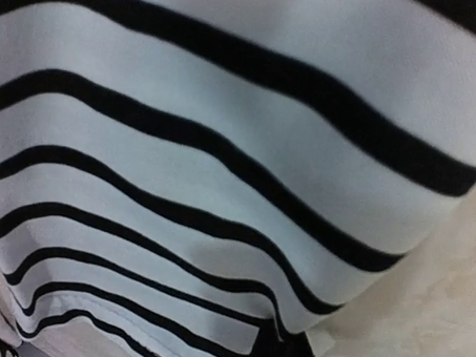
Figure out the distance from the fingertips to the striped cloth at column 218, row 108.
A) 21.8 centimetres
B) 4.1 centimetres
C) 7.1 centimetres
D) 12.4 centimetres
C
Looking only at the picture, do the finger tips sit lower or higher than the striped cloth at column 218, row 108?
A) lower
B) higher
A
